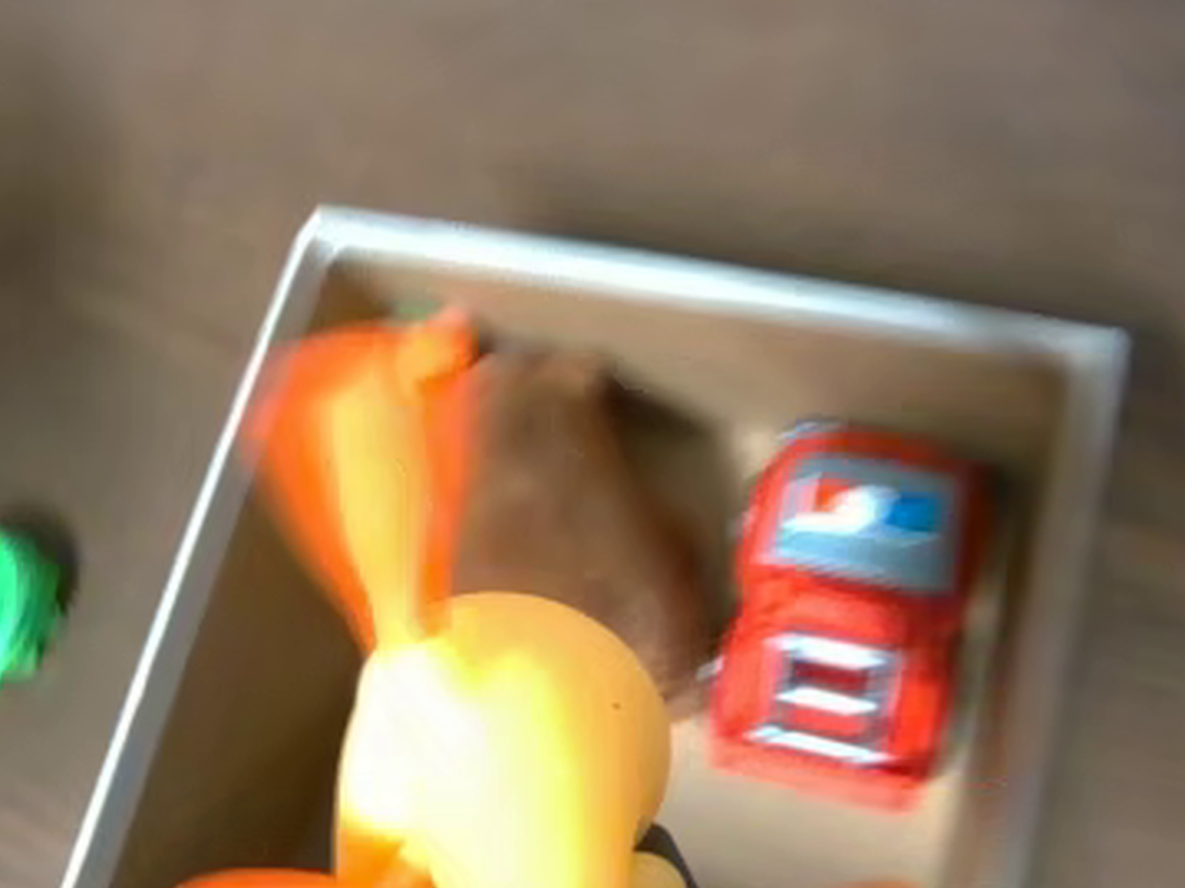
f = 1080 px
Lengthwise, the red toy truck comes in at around 8.5 centimeters.
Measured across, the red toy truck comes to 5.0 centimeters.
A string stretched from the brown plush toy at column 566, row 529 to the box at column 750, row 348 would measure 6.2 centimeters.
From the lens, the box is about 25.3 centimeters away.
